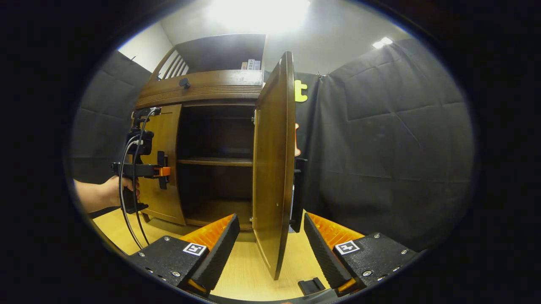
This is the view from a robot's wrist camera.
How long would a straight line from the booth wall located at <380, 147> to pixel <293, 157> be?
64 cm
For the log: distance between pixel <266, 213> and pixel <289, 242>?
36 cm
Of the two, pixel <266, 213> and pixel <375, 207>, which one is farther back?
pixel <375, 207>
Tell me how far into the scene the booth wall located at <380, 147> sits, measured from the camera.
52 cm
